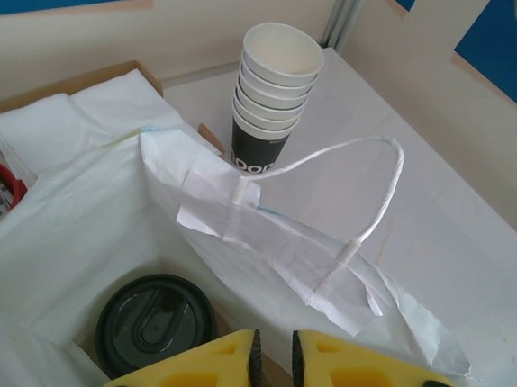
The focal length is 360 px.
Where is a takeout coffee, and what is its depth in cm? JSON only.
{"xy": [153, 324], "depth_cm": 26.8}
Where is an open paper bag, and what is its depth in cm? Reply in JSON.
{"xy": [252, 234], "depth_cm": 20.6}
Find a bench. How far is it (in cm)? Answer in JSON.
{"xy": [487, 225], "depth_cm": 57.8}
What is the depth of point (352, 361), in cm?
7.2
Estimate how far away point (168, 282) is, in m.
0.287
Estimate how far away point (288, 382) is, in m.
0.358
